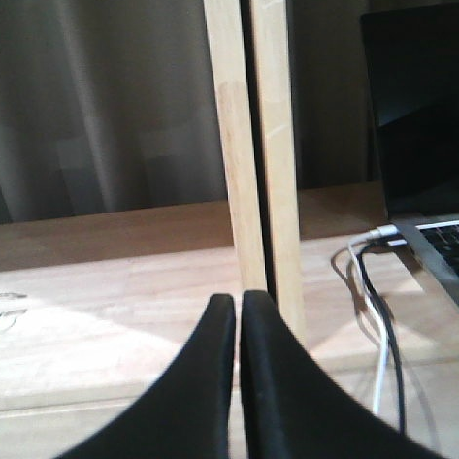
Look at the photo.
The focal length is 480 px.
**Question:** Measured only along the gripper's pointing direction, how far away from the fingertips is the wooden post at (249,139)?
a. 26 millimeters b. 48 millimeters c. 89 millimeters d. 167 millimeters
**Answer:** d

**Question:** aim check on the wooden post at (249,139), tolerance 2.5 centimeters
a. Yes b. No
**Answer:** a

